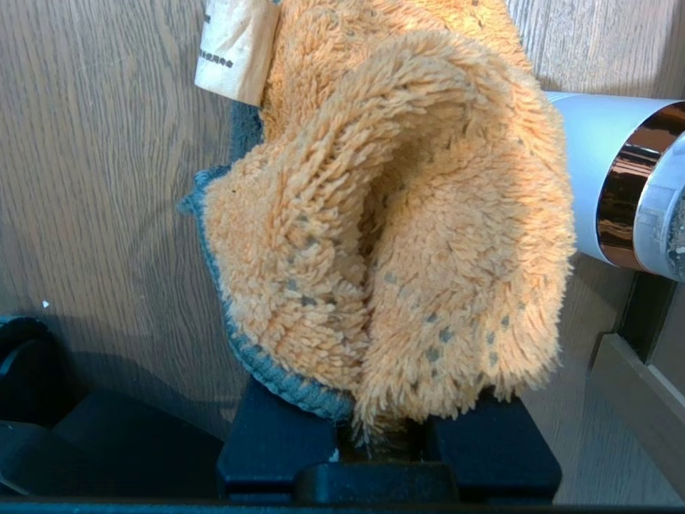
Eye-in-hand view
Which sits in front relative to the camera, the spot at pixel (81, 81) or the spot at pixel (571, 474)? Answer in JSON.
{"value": "spot at pixel (81, 81)"}
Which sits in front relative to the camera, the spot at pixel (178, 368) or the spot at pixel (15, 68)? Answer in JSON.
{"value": "spot at pixel (15, 68)"}
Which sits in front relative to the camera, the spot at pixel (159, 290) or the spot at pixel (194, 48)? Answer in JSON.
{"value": "spot at pixel (194, 48)"}
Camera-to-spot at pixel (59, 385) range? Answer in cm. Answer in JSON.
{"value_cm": 48.0}
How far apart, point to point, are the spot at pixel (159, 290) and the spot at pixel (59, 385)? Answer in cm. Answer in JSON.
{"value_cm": 16.4}
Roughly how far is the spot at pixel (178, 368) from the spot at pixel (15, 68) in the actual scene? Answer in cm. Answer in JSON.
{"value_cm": 31.6}
